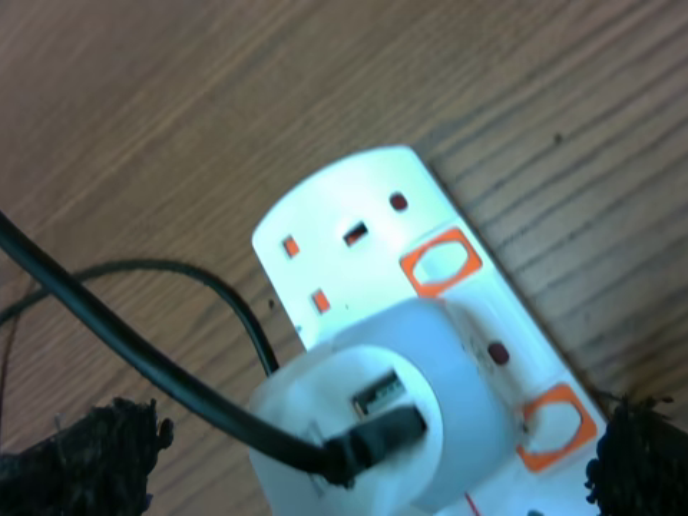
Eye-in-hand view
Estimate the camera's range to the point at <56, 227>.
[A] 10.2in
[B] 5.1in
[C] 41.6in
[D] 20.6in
[A]
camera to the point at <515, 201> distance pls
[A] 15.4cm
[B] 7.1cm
[A]
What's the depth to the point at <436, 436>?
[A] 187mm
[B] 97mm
[B]
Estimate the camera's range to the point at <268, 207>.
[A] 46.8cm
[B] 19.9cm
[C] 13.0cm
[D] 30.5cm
[B]
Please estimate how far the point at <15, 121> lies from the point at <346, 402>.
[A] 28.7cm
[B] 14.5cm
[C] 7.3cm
[A]
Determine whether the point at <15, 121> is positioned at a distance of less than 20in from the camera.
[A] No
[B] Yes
[B]
